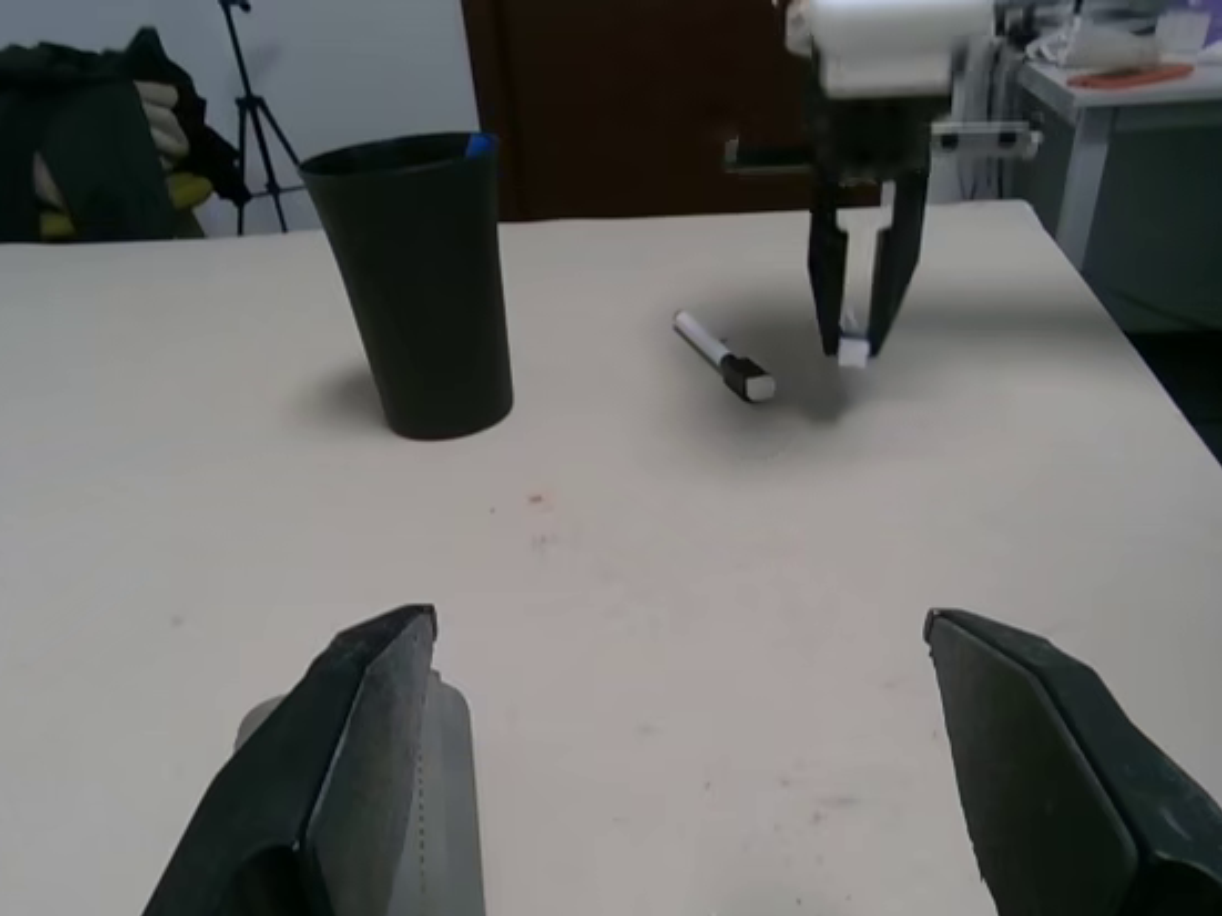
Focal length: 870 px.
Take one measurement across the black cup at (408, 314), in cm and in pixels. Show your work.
Actual span: about 13.2 cm
Edges: (397, 139), (417, 437)
Apparent span = sqrt((417 - 397)^2 + (437 - 139)^2) = 299 px
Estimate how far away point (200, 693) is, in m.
0.261
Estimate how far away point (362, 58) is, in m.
2.074
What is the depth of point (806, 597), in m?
0.270
